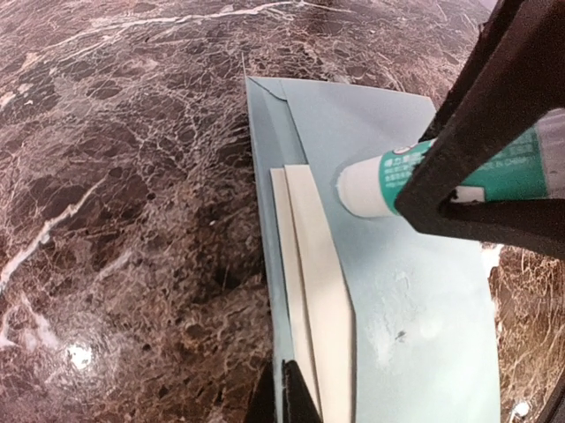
Relative to the camera, the point at (21,130) sits at a depth of 115 mm.
The direct distance between the point at (447,52) and the point at (407,240) works out to 200 mm.
The depth of the point at (411,348) is 107 mm.
Of the point at (407,240) and the point at (447,52), the camera is farther from the point at (447,52).
